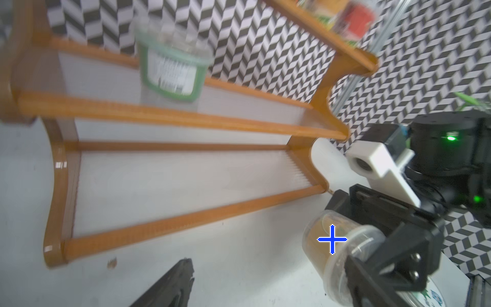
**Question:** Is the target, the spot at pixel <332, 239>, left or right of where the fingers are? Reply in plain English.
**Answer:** I'm going with right.

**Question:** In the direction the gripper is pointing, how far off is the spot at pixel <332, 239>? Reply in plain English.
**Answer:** About 2.1 inches, forward only.

